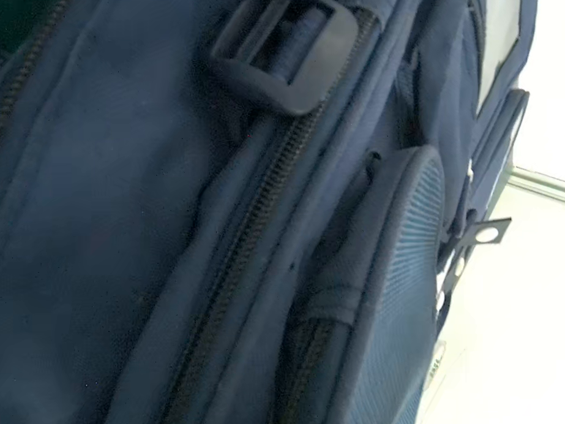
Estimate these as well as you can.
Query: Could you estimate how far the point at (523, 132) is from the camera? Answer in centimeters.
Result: 70 centimeters
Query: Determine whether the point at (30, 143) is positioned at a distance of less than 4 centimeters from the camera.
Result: no
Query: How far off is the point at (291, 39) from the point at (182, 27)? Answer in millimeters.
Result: 19 millimeters
